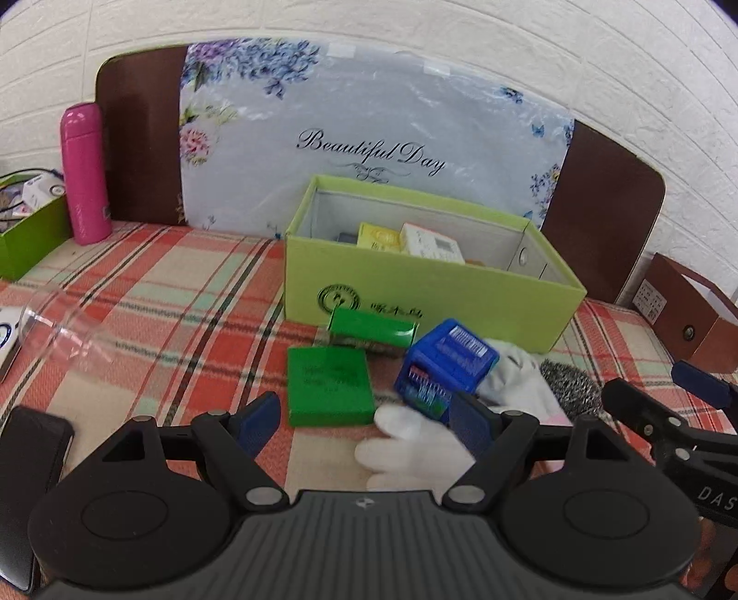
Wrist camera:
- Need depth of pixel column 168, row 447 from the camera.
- ~8.5 cm
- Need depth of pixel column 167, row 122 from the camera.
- ~33.4 cm
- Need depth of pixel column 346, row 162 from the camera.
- ~37.4 cm
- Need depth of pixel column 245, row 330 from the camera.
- ~28.8 cm
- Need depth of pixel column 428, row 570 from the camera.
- ~4.2 cm
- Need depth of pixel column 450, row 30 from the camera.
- ~28.7 cm
